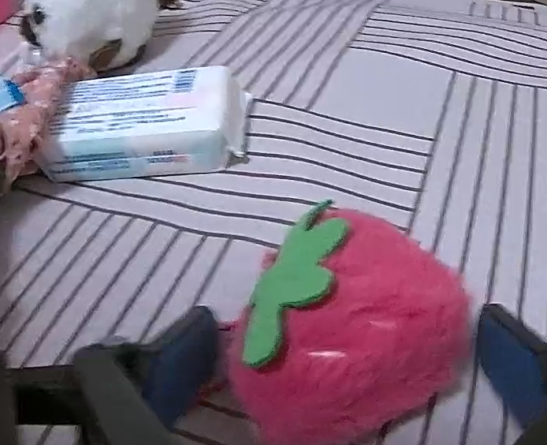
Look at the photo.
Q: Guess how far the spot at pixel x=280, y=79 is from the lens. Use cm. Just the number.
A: 26.5
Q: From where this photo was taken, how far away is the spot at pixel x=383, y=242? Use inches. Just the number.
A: 5.2
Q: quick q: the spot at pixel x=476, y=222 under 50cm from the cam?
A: Yep
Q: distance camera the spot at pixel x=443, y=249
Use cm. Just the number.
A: 18.6
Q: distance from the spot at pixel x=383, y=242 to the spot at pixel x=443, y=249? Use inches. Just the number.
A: 2.4
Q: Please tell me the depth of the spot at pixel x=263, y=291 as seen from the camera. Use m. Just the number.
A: 0.128
